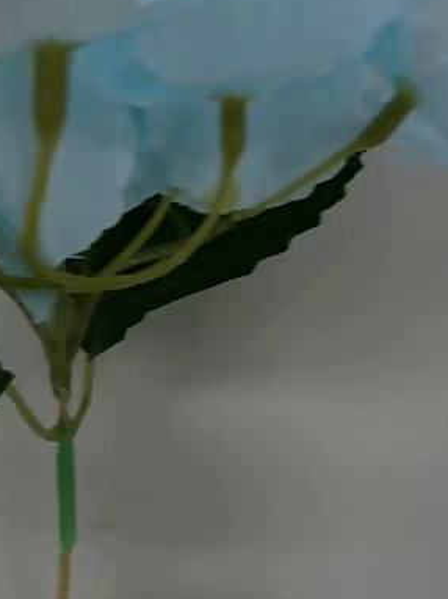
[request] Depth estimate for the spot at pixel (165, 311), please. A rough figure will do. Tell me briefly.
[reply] Roughly 6 inches from the viewpoint.
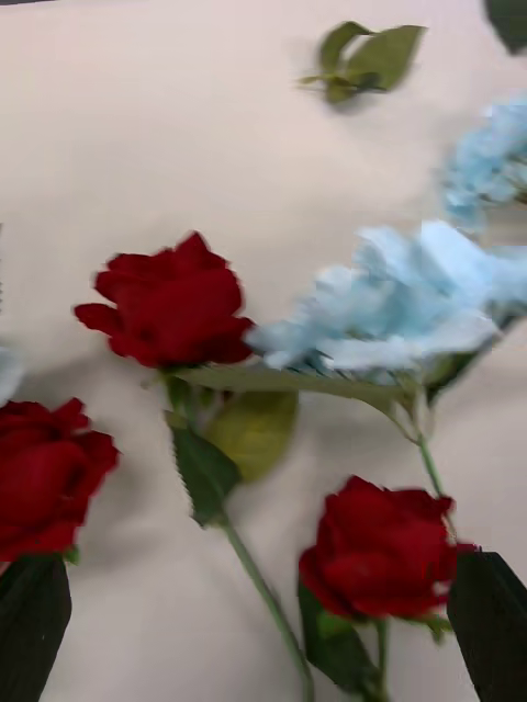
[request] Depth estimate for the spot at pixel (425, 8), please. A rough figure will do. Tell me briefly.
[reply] Roughly 16 inches from the viewpoint.
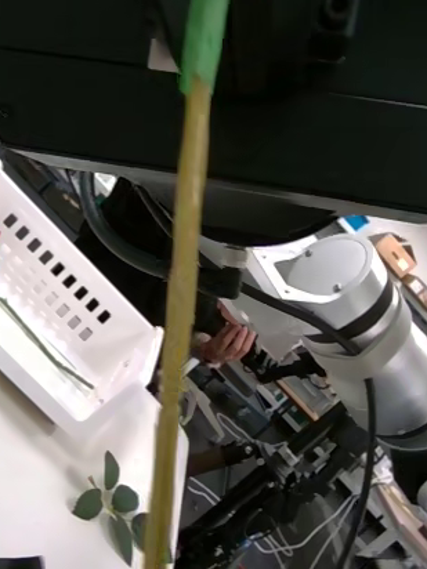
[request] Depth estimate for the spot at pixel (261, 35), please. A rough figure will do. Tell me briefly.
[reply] Roughly 3 inches from the viewpoint.
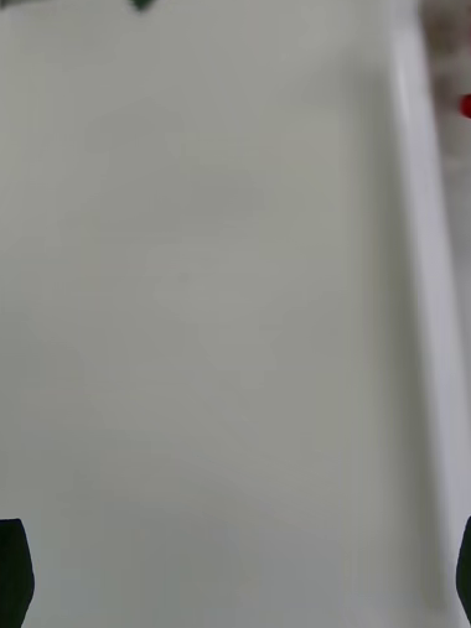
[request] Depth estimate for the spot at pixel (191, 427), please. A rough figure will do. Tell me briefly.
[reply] Roughly 12 inches from the viewpoint.
